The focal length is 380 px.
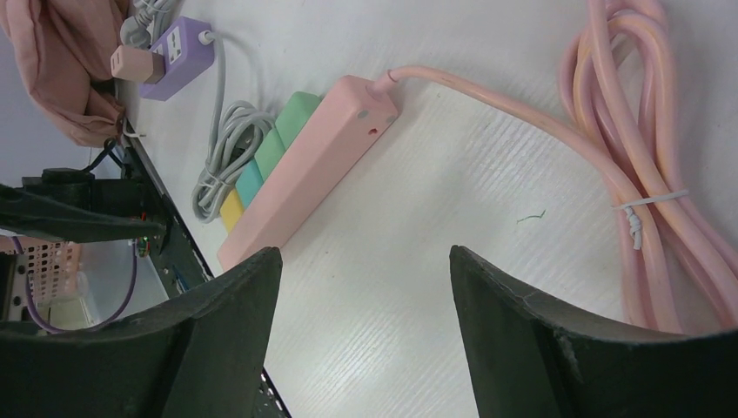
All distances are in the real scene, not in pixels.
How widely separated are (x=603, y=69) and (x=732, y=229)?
8.5 cm

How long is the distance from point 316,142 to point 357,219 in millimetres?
71

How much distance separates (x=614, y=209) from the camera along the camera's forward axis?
0.17 meters

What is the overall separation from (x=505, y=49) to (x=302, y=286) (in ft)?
0.83

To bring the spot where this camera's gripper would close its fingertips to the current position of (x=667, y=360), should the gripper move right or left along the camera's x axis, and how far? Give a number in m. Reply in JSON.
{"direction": "right", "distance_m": 0.038}

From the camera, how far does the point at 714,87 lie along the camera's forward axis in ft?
0.51

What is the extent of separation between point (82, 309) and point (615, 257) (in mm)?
1161

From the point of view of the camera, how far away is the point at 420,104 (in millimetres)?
249

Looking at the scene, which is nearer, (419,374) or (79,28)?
(419,374)

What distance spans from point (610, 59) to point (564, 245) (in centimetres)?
9.1

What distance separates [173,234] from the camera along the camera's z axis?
20.74 inches

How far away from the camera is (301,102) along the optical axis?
0.967 feet

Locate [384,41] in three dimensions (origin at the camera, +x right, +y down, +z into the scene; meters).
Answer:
(0.012, -0.120, 0.266)

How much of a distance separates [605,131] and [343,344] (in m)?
0.24

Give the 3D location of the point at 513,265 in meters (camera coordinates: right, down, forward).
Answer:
(0.084, 0.032, 0.216)

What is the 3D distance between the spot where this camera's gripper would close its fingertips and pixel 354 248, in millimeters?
151

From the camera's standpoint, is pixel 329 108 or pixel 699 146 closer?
pixel 699 146

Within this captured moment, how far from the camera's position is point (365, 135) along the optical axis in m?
0.26

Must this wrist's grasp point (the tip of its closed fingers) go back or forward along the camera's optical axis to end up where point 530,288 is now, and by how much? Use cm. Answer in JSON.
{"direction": "back", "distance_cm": 5.2}

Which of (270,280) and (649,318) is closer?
(270,280)

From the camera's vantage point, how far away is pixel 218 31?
1.368ft

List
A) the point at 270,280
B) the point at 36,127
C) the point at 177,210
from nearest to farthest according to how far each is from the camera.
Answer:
the point at 270,280
the point at 177,210
the point at 36,127

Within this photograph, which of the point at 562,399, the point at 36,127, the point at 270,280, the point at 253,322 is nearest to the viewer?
the point at 562,399

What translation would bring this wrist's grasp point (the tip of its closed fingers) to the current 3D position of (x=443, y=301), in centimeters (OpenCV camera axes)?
(5.2, 4.4, 9.9)

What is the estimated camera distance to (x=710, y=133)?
157 millimetres

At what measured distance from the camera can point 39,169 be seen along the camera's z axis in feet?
2.47

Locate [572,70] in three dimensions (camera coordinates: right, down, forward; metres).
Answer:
(0.103, -0.070, 0.187)
